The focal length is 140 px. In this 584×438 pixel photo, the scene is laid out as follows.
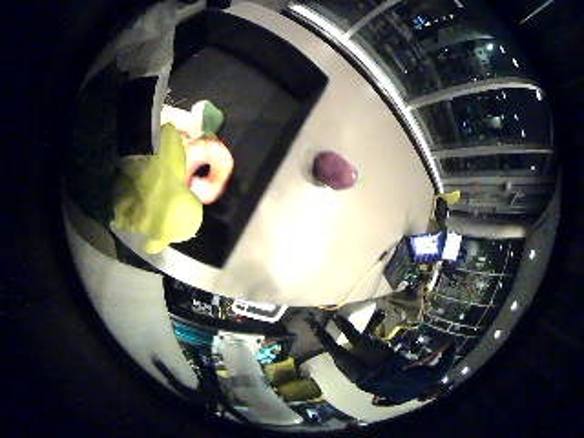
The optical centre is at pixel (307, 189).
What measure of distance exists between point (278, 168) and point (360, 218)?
398 mm

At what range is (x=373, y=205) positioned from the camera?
52.0 centimetres

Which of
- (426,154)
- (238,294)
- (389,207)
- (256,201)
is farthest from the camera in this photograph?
(426,154)

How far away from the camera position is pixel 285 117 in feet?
1.095

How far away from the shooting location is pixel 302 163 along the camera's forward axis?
368 millimetres

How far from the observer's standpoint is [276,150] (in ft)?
0.855

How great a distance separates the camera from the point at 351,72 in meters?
0.473

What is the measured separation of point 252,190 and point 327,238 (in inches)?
11.06

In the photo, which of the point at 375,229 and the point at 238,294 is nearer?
the point at 238,294

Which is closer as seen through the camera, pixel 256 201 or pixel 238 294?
pixel 256 201

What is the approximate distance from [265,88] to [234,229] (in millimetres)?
343

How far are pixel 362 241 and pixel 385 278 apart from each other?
1.234 ft

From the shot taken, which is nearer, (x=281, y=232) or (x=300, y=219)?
(x=281, y=232)

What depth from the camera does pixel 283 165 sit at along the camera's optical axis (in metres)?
0.343

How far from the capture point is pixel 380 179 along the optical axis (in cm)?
54.4

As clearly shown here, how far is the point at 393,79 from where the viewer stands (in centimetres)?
147.1

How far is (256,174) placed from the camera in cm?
30.3

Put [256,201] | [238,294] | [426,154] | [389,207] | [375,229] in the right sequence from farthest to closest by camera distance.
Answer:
1. [426,154]
2. [389,207]
3. [375,229]
4. [238,294]
5. [256,201]

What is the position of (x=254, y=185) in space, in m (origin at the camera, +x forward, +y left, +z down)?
(0.255, 0.108, 0.004)

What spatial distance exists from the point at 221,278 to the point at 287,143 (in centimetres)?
36.0

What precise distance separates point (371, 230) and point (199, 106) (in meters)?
0.664

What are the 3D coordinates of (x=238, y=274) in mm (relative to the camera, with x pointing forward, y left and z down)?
(281, 184, 233)

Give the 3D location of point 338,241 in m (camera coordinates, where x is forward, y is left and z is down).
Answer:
(0.432, -0.095, 0.196)
